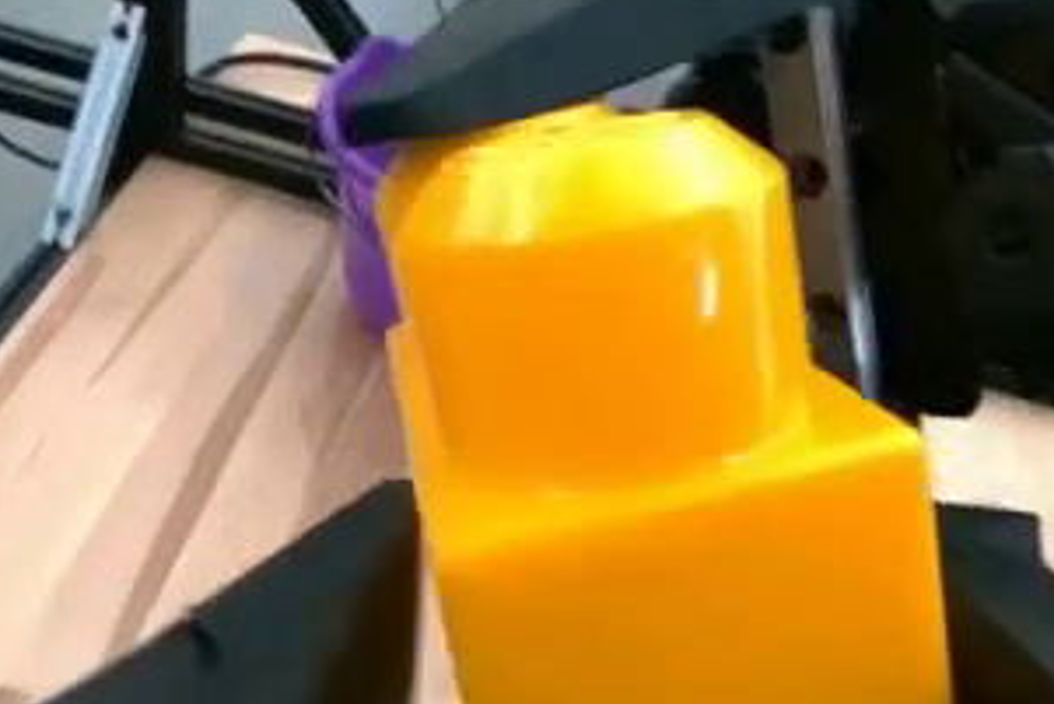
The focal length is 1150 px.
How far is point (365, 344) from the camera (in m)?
0.674
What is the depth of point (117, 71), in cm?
69.0
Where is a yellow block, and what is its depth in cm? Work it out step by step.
Pixel: (670, 492)
Endpoints: (440, 588), (924, 492)
Span in pixels = sqrt((924 - 440)^2 + (588 - 492)^2) = 493 px
True span ≈ 3.1 cm
Depth = focal length * true span / span in pixels = 1150 * 3.1 / 493 = 7.2 cm
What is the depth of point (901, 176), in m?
0.165
